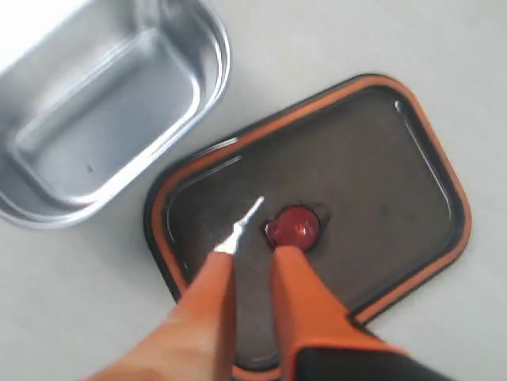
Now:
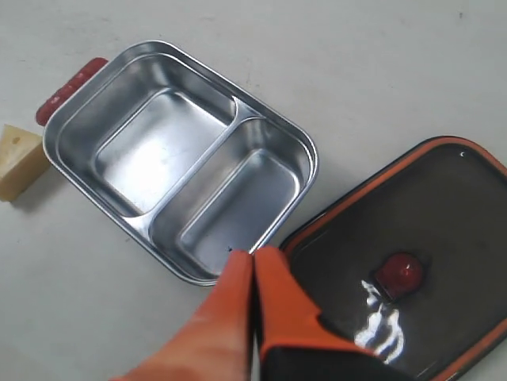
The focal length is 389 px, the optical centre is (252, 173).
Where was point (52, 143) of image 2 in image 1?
out of view
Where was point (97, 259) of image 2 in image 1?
out of view
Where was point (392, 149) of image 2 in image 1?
[322, 78]
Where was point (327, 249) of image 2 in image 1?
[218, 187]
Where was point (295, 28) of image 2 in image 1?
out of view
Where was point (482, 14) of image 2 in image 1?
out of view
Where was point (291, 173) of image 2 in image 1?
[191, 78]
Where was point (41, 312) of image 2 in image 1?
out of view
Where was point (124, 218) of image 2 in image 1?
out of view
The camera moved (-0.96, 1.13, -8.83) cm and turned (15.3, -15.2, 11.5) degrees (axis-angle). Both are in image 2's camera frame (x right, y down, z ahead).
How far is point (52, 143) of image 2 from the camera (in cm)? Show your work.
Match in image 1: out of view, so can't triangulate
Depth: about 35.0 cm
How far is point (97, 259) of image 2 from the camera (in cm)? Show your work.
Match in image 1: out of view, so can't triangulate
Depth: about 36.7 cm
